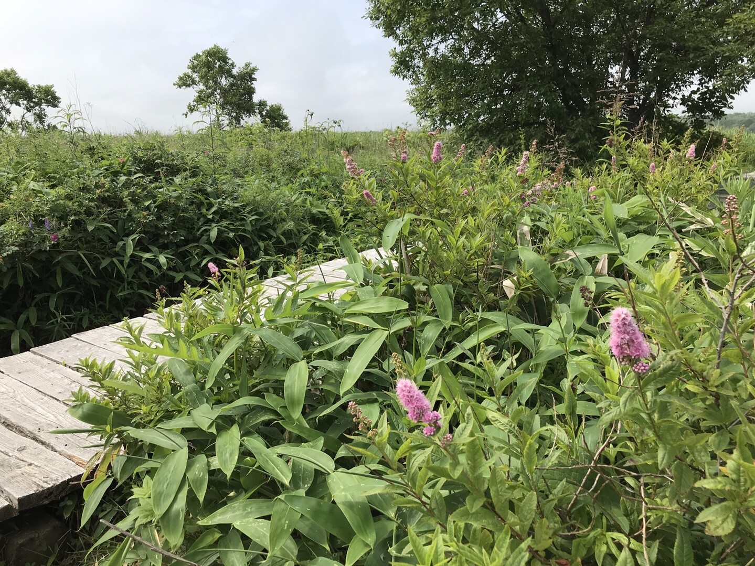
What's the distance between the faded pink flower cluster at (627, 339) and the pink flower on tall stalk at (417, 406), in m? About 0.279 meters.
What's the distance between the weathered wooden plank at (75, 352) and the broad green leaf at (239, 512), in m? About 1.545 meters.
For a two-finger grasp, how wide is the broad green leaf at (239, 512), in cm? About 3.8 centimeters.
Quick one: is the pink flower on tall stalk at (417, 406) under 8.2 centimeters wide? Yes.
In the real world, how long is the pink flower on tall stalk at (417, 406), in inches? About 3.4 inches.
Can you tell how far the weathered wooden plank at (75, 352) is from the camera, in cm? About 226.6 centimeters.
